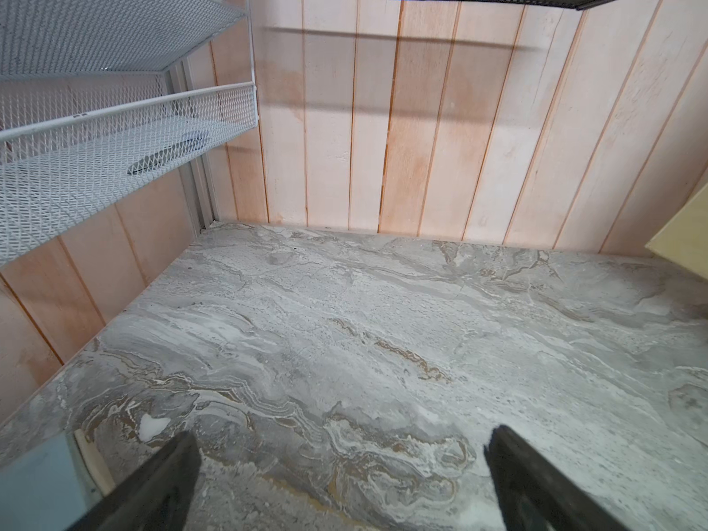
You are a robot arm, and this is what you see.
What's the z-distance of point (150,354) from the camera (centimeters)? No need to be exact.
26
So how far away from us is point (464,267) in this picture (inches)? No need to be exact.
15
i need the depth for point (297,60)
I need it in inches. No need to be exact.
15
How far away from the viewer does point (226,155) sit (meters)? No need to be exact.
0.43
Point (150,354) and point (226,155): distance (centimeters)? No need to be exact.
28
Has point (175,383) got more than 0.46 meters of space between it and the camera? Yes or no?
no
